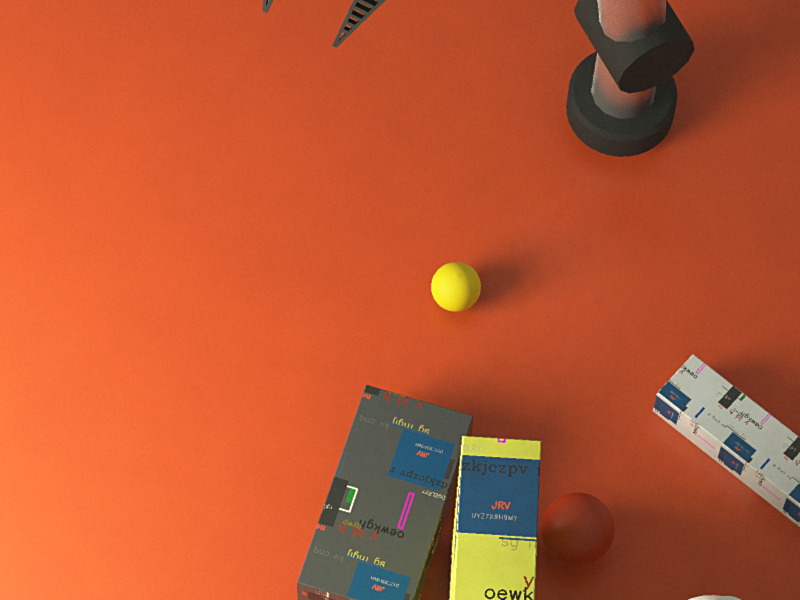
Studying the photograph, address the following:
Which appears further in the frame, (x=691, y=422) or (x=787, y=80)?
(x=787, y=80)

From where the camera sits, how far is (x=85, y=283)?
2345 millimetres

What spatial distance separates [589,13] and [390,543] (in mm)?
451

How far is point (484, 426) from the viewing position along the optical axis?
7.536 ft

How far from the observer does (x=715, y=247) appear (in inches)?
93.29

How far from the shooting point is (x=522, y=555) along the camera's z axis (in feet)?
6.633

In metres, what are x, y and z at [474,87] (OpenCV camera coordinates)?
(0.063, -0.178, 2.431)

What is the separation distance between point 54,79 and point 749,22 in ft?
1.936

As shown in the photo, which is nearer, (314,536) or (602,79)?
(314,536)

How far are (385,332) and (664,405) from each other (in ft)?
0.764

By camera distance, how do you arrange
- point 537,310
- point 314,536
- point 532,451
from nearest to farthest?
point 532,451, point 314,536, point 537,310

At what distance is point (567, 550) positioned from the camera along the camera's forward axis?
2.208m

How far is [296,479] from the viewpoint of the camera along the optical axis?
227.4 cm

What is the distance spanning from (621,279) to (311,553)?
1.199ft

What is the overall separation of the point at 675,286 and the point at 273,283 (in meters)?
0.326

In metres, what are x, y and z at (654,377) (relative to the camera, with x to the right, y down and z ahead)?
(0.204, 0.062, 2.318)

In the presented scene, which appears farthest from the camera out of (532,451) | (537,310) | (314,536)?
(537,310)

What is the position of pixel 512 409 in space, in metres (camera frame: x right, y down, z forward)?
(0.089, 0.087, 2.304)

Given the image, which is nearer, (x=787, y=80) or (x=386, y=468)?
(x=386, y=468)

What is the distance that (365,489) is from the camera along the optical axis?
220.7cm

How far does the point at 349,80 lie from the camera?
95.74 inches

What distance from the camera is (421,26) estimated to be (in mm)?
2456

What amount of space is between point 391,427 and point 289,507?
0.108 metres
